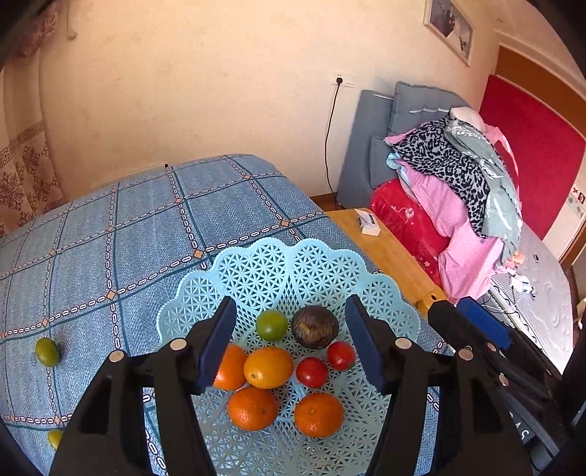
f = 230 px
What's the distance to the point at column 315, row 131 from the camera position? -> 121.2 centimetres
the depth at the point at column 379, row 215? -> 130.8 centimetres
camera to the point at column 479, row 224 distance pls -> 77.8 centimetres
